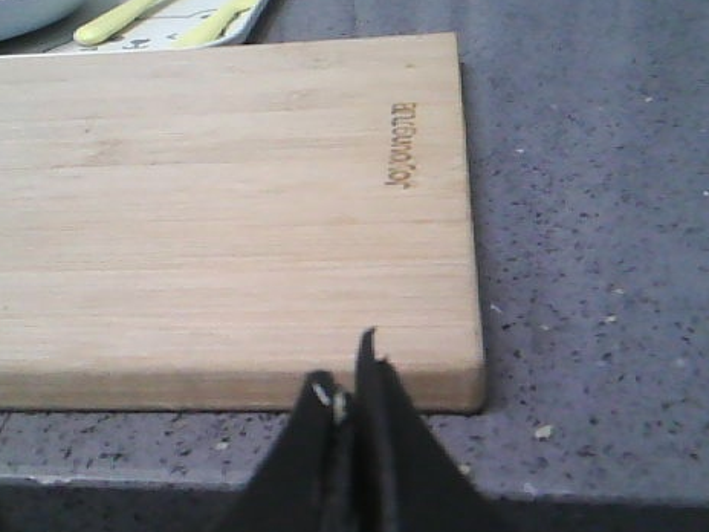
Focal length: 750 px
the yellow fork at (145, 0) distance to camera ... 0.489 m
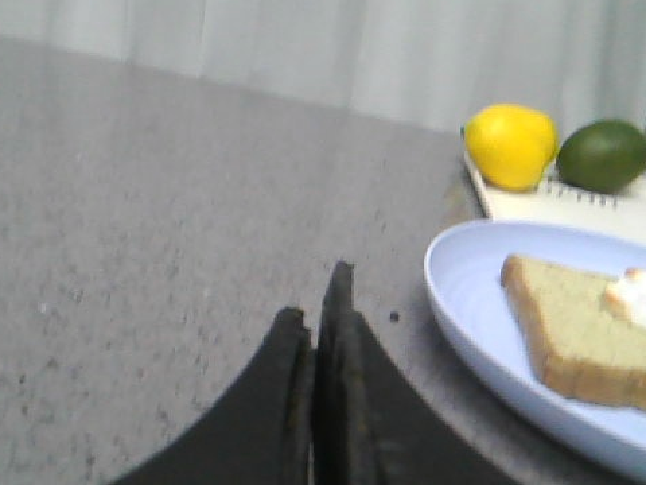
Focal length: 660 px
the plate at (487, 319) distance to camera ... 0.352 m
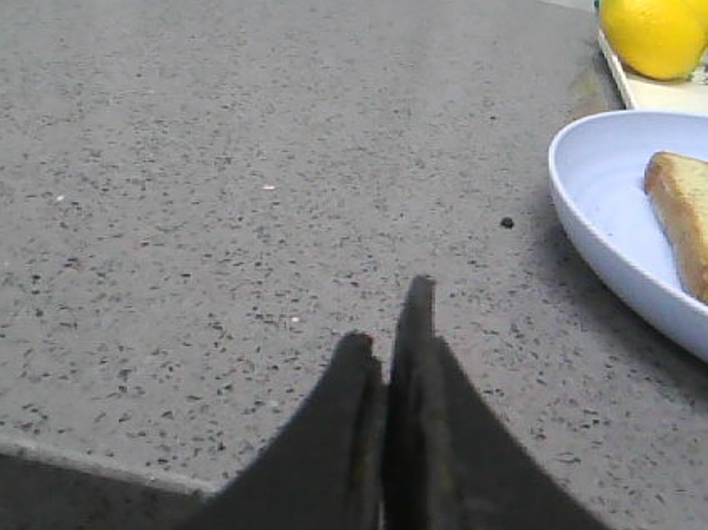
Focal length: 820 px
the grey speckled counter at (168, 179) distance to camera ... 0.316 m
